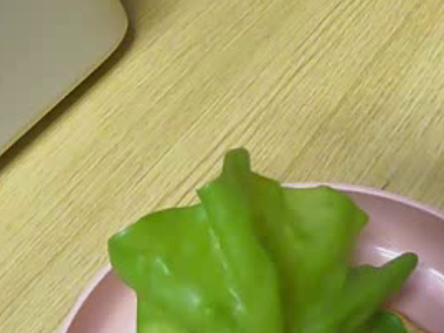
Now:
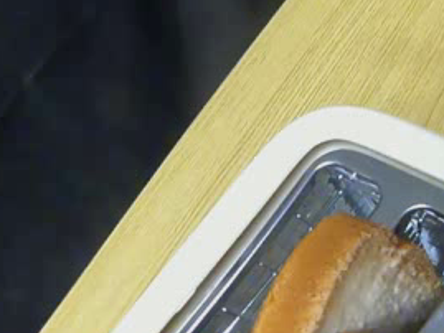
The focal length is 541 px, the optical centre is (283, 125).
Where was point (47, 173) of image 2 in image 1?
out of view
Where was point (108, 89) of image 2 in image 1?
out of view
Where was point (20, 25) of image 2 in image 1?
out of view
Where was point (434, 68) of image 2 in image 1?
out of view
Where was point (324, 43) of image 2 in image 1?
out of view
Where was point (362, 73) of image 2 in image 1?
out of view
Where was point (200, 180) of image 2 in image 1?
out of view
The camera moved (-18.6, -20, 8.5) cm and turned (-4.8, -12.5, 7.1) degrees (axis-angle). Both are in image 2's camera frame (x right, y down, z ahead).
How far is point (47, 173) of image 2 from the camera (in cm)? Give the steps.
Same point in image 1: out of view, so can't triangulate
Depth by eye ≈ 77.0 cm
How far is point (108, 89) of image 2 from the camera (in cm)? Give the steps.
Same point in image 1: out of view, so can't triangulate
Depth by eye ≈ 81.7 cm
